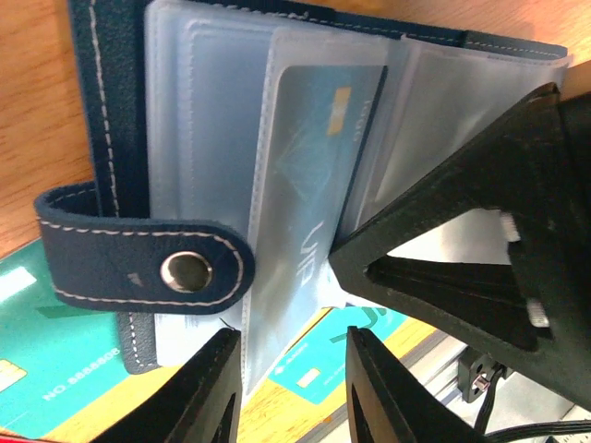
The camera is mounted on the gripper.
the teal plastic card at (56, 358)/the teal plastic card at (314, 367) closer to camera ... the teal plastic card at (56, 358)
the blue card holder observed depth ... 6.7 cm
